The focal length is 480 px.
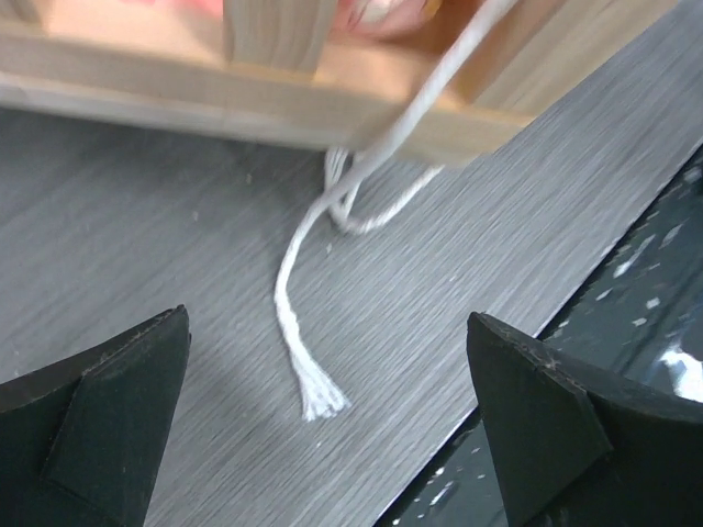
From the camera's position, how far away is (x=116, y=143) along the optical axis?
23.8cm

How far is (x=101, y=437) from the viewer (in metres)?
0.09

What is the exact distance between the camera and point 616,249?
1.002ft

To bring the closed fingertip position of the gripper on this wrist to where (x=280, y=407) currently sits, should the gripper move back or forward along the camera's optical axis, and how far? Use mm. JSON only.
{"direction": "forward", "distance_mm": 83}

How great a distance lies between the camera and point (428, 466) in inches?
9.67

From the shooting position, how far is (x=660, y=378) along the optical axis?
0.29m

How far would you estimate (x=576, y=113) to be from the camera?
12.44 inches

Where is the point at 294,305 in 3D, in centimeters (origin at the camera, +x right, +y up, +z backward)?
(-2.9, -2.2, -24.4)

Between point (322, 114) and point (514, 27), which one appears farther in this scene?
point (322, 114)

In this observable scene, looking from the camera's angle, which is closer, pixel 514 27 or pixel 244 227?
pixel 514 27

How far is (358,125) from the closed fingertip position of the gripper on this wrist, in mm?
65

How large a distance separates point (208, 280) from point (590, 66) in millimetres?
183

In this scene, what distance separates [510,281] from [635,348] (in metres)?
0.09

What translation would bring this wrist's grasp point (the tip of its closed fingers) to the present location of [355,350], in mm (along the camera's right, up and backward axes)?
(10, -27, -98)

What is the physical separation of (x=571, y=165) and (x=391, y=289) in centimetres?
14.9

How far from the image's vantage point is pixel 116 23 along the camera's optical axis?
12.1cm

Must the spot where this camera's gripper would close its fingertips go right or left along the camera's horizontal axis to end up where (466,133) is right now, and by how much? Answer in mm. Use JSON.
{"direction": "right", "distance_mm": 45}

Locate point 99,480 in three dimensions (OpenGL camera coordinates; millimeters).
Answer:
(-50, -43, -91)

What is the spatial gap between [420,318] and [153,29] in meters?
0.19

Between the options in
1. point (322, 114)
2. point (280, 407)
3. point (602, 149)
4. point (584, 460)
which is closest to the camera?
point (584, 460)

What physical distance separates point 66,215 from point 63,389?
173 mm

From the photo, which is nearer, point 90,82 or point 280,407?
point 90,82

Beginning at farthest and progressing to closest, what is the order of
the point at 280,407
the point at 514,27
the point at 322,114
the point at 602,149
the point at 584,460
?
the point at 602,149
the point at 280,407
the point at 322,114
the point at 514,27
the point at 584,460

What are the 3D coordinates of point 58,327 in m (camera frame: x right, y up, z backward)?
(-0.136, -0.030, -0.214)

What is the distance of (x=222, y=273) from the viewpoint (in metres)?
0.24

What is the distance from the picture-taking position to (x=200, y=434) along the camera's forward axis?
0.22 meters

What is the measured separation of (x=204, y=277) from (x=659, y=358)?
0.27 m
